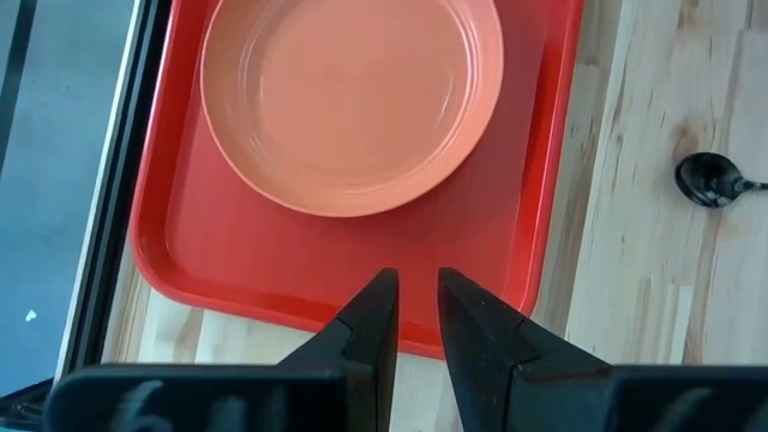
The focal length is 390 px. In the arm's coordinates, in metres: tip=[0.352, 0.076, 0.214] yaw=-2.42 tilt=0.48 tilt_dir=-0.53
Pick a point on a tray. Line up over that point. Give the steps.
Tray: at (246, 258)
Going straight down, the gripper lands at: (444, 269)
Gap right in the picture ~ -0.176 m
Gap up in the picture ~ 0.011 m
Picture right, in the arm's axes = (cos(yaw), sin(yaw)) = (cos(-2.42), sin(-2.42)) = (-0.751, -0.661)
Picture up, in the arm's axes = (-sin(yaw), cos(yaw)) = (0.661, -0.751)
Move = gap right * picture right + gap up * picture up = -0.176 * (-0.751, -0.661) + 0.011 * (0.661, -0.751) = (0.139, 0.108) m
Goal = tip + move = (0.352, 0.076) + (0.139, 0.108) = (0.491, 0.184) m
Distance to move = sqrt(0.139**2 + 0.108**2) = 0.176 m
Already lined up (within 0.02 m)? 0.176 >= 0.02, so no
